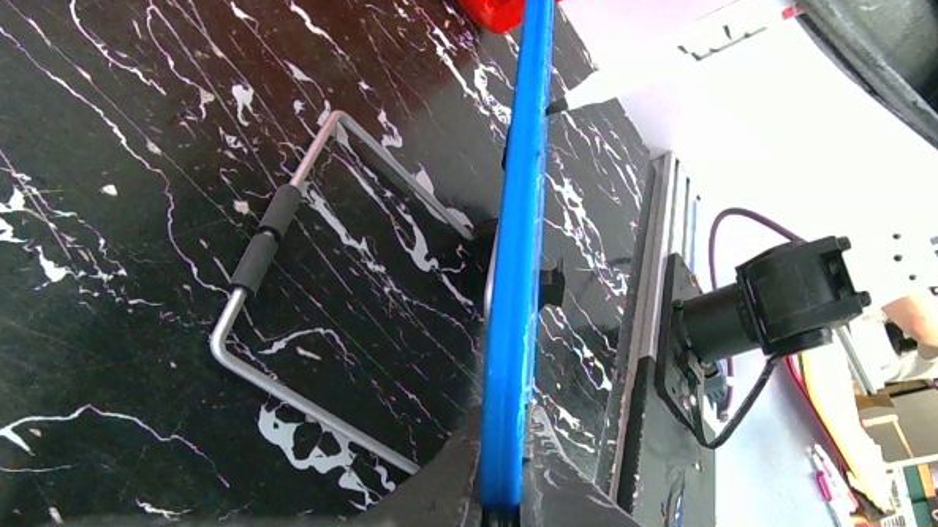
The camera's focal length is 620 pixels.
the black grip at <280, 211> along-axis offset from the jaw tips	12.8cm
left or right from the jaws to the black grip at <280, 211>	Left
